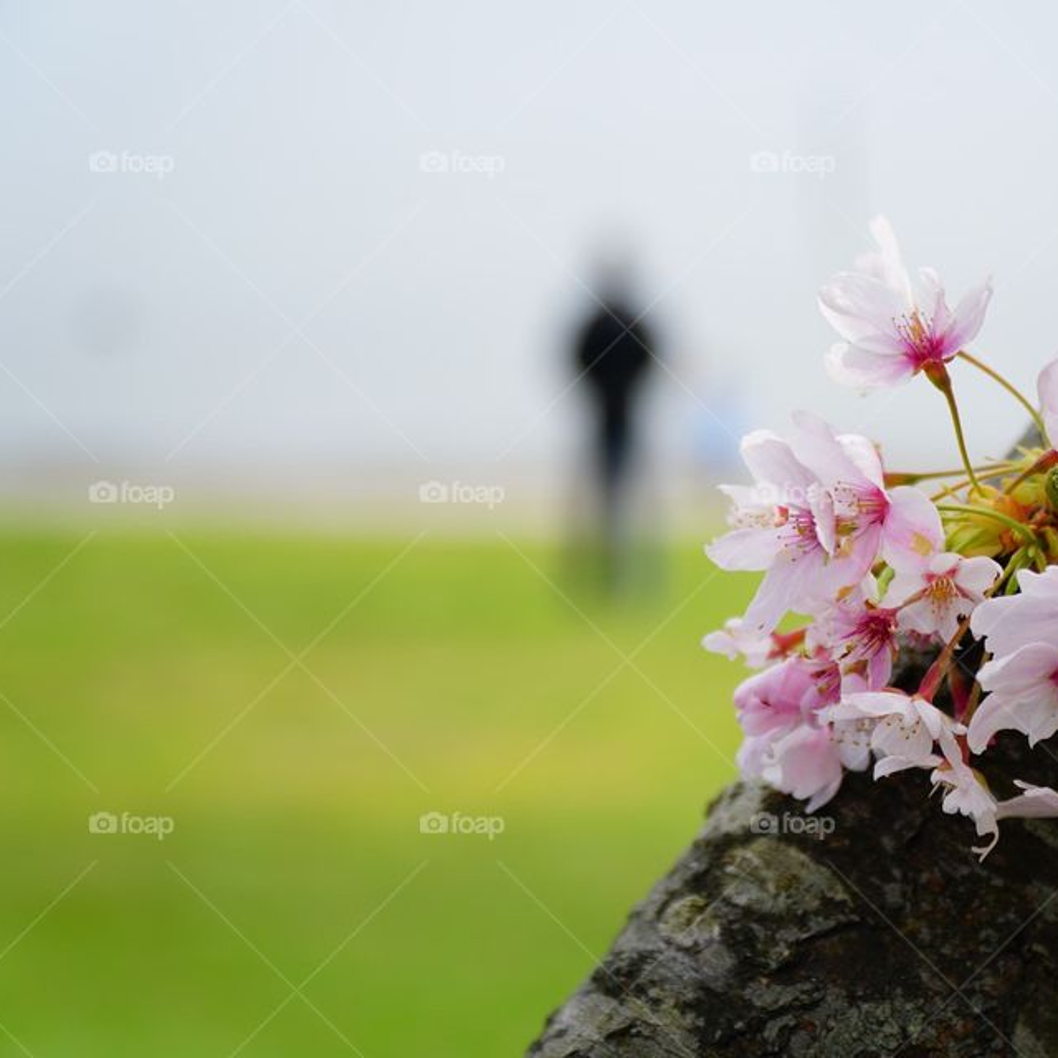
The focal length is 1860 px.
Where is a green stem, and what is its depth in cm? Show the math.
Location: (954, 415)
Endpoints: (936, 366), (977, 491)
Size in the image = √((977 − 936)² + (491 − 366)²) = 132 px
Actual size ≈ 2.4 cm
Distance from the camera = focal length × actual size ÷ size in the image = 1860 × 2.4 ÷ 132 = 33.8 cm
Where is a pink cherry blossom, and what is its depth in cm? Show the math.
Location: (815, 518)
Endpoints: (716, 562), (910, 486)
Size in the image = √((910 − 716)² + (562 − 486)²) = 208 px
Actual size ≈ 3.6 cm
Distance from the camera = focal length × actual size ÷ size in the image = 1860 × 3.6 ÷ 208 = 32.2 cm
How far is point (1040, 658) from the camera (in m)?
0.294
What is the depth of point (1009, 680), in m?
0.297
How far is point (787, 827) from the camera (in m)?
0.338
